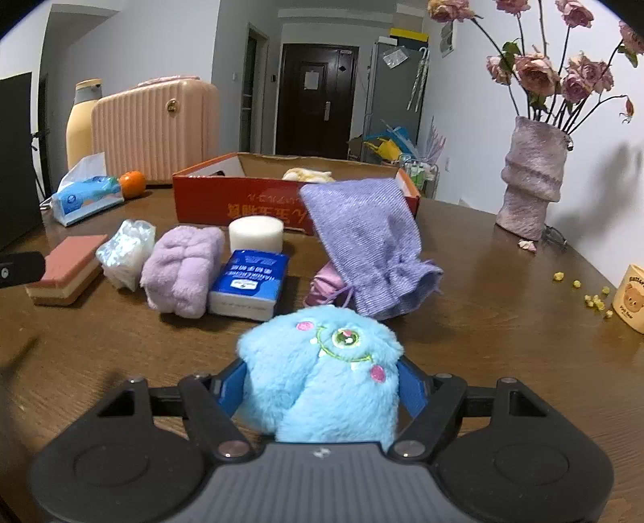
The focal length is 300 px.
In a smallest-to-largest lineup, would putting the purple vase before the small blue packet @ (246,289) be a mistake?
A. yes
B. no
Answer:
A
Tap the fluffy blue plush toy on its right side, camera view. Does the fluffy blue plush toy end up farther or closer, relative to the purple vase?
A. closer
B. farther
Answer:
B
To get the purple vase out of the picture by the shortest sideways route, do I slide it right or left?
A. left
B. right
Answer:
B
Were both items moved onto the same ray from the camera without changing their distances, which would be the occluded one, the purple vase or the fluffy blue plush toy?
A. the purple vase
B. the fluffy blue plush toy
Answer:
A
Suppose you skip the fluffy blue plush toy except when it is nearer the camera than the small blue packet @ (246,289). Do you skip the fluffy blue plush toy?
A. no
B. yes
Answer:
A
